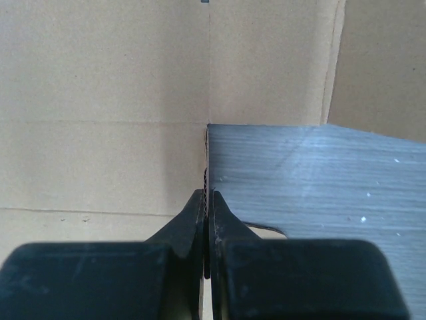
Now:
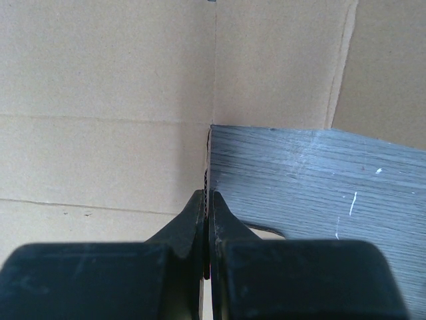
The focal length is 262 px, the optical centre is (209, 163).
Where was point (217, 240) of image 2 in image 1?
on the gripper
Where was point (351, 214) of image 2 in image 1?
hidden
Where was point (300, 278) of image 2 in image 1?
on the gripper
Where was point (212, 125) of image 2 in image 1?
moved
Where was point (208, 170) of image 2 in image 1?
moved
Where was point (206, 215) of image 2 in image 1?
on the gripper
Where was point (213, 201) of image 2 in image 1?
on the gripper
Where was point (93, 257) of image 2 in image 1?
on the gripper
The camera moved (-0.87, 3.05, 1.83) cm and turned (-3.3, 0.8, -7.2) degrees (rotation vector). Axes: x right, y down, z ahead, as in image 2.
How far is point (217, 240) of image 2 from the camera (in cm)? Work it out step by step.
Match in image 1: it moves with the camera, so can't triangulate
Depth by eye ~ 7.8 cm
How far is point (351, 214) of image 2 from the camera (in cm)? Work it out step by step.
Match in image 1: hidden, so can't triangulate
Depth by eye ~ 16.4 cm
